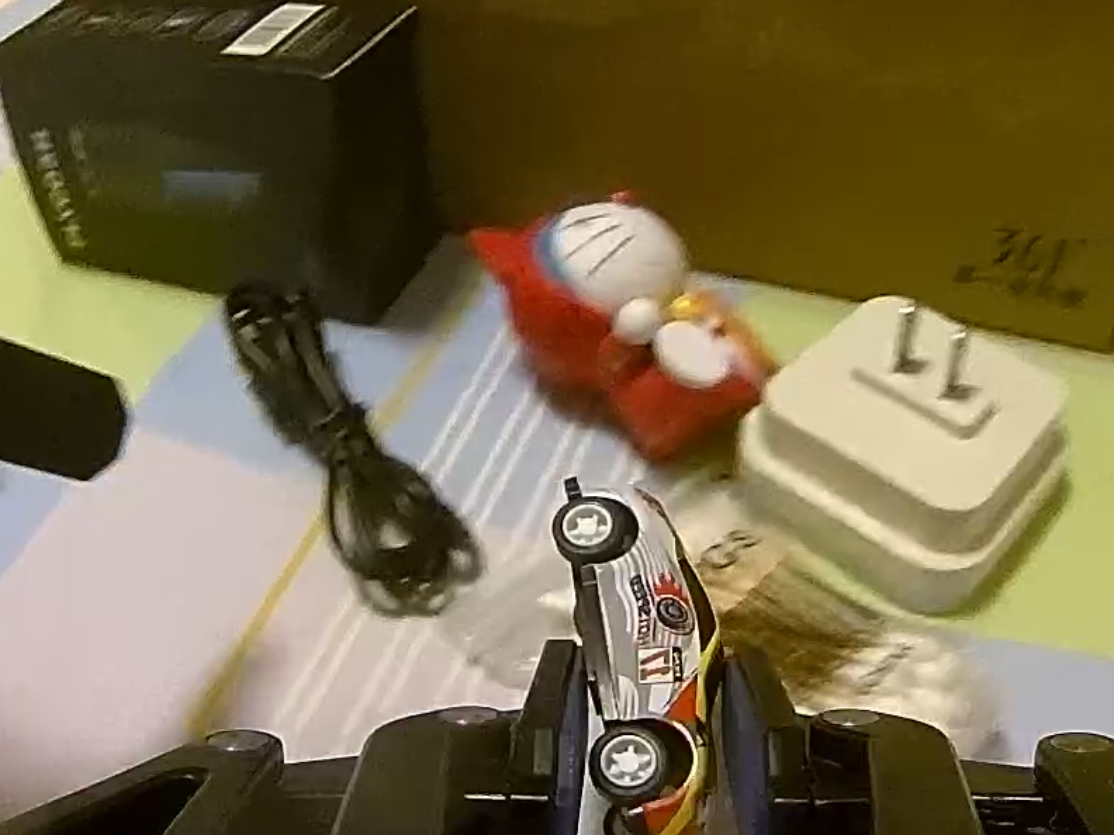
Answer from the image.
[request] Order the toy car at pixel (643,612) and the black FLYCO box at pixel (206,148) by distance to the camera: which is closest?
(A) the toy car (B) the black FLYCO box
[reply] (A) the toy car
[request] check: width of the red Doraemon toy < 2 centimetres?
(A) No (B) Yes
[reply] (A) No
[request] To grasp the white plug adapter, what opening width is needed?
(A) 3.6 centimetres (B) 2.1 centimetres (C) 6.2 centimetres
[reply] (C) 6.2 centimetres
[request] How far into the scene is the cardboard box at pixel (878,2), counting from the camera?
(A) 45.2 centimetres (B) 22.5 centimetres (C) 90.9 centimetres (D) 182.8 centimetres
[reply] (B) 22.5 centimetres
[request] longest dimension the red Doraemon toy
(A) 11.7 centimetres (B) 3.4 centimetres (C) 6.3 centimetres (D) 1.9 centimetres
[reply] (C) 6.3 centimetres
